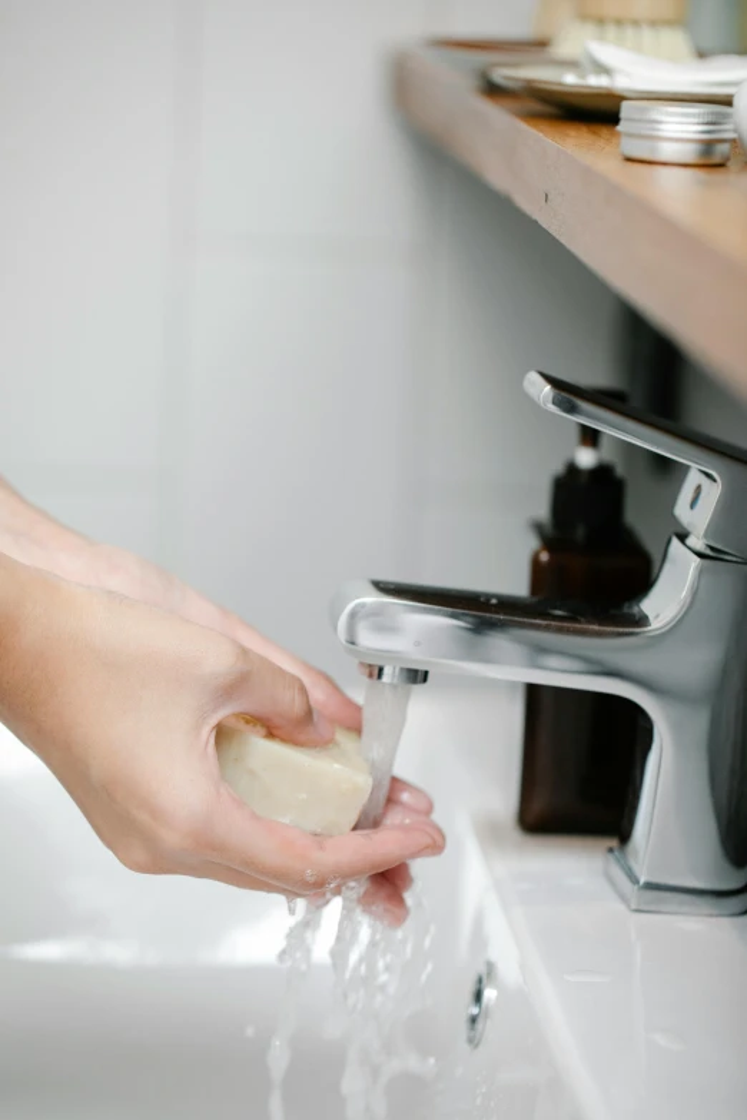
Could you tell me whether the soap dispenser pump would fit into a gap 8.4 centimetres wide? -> yes
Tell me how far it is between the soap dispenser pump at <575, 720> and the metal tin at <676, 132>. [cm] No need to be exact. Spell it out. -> thirty-one centimetres
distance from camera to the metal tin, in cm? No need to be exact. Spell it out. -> eighty-eight centimetres
